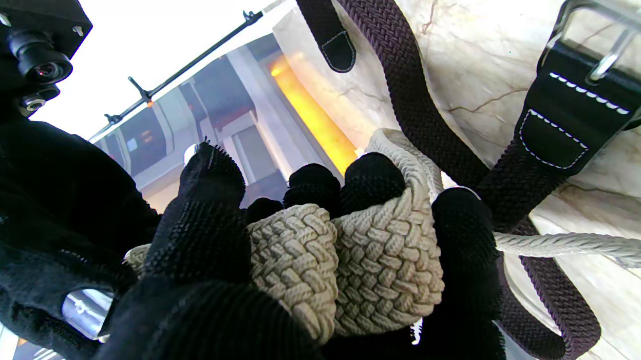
The camera is separated from the spot at (56, 339) by 10.9cm.
The camera is separated from the spot at (517, 64) by 13.5cm.
The camera is separated from the spot at (536, 209) by 18.2cm.
The camera is separated from the spot at (549, 133) by 12.7cm.
The camera is separated from the spot at (90, 93) by 85.4cm.
The camera is separated from the spot at (615, 58) by 9.7cm.
